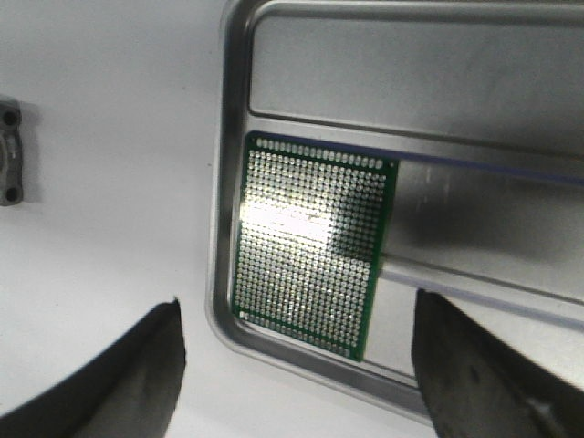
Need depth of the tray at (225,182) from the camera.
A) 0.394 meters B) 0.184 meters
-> B)
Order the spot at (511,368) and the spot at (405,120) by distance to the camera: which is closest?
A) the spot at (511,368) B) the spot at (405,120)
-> A)
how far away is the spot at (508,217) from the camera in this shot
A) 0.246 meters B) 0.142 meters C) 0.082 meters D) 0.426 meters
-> B)
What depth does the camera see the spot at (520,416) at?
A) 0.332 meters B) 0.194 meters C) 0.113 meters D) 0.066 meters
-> D)
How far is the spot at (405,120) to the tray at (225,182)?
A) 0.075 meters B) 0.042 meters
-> A)
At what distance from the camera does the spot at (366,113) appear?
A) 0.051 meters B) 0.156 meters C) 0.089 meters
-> B)
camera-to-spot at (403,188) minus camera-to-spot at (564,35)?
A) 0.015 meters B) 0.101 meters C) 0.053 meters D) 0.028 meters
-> D)
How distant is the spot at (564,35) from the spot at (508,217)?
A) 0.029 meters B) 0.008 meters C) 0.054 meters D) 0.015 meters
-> C)
